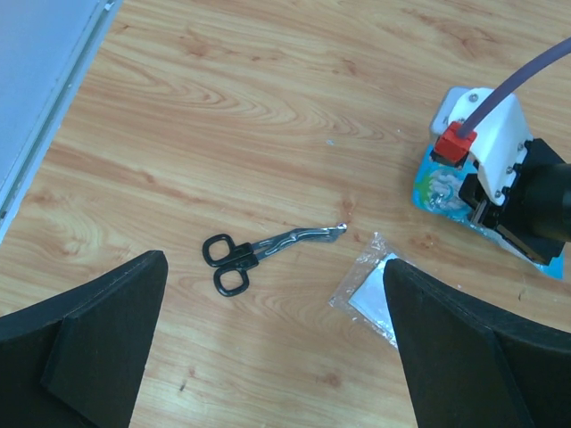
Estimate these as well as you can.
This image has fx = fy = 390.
Q1. please estimate depth for the surface at [238, 409]
I need it in m. Tell me briefly.
A1. About 0.343 metres.

Q2. What's the z-distance of the surface at [12, 245] from the camera? I need it in m. Tell me briefly.
A2. That's 0.365 metres.

Q3. which one closer to camera, the surface at [114, 261] or the surface at [507, 181]? Tell me briefly.
A3. It looks like the surface at [507, 181] is nearer.

Q4. Let me know whether the surface at [98, 407] is farther from the camera than 0.2 metres.
A4. no

Q5. From the camera's viewpoint, is the surface at [455, 346] closer in than the surface at [144, 19]?
A5. yes

